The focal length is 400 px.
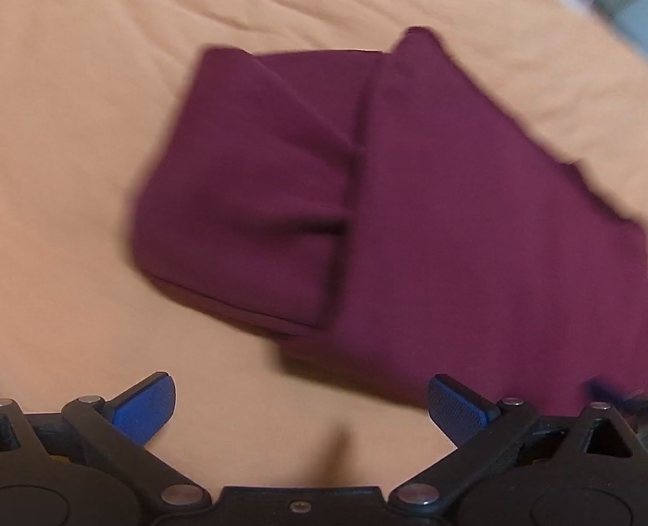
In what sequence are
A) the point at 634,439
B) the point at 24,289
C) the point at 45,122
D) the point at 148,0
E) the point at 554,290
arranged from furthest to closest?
the point at 554,290 → the point at 148,0 → the point at 45,122 → the point at 24,289 → the point at 634,439

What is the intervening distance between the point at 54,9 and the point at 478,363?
35.3cm

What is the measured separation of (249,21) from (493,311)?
0.831 ft

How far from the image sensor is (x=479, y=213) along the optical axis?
0.25 metres

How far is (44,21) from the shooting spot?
18.0cm

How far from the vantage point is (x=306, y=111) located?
0.645 feet

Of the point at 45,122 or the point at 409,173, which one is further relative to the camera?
the point at 409,173

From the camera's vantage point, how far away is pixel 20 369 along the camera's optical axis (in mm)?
133

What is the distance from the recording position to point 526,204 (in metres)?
0.28

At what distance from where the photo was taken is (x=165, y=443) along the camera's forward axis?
0.15 metres

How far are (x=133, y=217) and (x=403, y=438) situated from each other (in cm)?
18.7

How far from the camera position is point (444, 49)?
26.2 centimetres

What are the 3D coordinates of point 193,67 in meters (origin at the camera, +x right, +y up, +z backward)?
(-0.076, 0.118, -0.213)

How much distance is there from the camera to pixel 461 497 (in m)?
0.06

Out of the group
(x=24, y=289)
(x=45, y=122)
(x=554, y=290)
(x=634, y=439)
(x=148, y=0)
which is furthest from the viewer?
(x=554, y=290)

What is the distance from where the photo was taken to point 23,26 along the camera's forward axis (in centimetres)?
17.3

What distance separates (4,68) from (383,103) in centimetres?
24.1

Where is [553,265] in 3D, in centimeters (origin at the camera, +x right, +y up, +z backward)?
(17.7, 0.0, -27.8)

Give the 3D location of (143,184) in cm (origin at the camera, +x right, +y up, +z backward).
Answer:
(-8.7, 3.9, -18.0)

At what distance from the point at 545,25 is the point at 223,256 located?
0.57 metres

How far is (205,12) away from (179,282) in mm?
194

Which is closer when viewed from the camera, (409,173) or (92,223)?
(92,223)

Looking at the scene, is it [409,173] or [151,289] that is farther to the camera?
[409,173]
